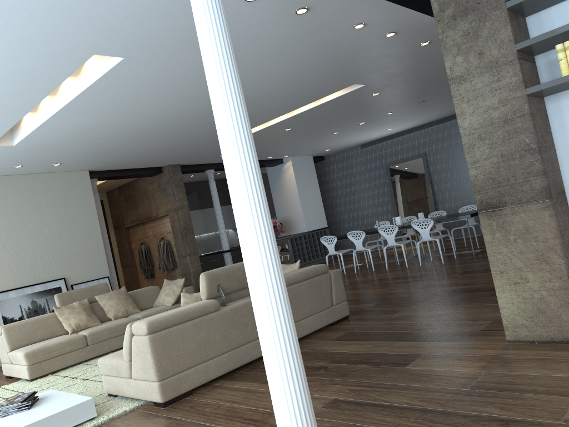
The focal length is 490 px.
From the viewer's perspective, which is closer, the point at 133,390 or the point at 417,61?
the point at 133,390

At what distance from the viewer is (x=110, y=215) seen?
40.8 ft

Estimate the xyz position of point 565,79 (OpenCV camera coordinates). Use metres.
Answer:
(1.84, -0.88, 3.22)

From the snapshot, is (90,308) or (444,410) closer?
(444,410)

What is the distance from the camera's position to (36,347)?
6082 mm

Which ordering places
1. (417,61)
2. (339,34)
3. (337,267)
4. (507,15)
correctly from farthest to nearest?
(337,267) → (417,61) → (339,34) → (507,15)

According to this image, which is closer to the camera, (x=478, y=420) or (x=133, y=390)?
(x=478, y=420)

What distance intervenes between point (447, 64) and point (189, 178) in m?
10.2

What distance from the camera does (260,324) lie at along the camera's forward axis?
230cm

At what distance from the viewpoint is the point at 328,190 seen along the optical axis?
585 inches

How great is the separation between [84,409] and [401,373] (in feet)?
8.13

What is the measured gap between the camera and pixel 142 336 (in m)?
3.95

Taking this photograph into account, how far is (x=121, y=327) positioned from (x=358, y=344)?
3.72 m

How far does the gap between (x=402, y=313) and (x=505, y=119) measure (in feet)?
8.59

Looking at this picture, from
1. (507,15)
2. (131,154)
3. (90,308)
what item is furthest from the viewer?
(131,154)

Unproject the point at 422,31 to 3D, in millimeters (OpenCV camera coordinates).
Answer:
(1524, -2016, 5459)

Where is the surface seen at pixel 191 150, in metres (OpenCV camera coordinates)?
(-1.78, -1.21, 9.42)

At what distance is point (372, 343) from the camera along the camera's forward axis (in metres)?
4.48

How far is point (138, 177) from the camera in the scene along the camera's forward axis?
10.6 m

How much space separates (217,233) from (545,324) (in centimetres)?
1209

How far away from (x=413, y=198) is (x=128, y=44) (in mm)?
9914

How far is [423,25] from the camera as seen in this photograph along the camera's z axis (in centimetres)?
527

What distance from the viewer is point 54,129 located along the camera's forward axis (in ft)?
20.3
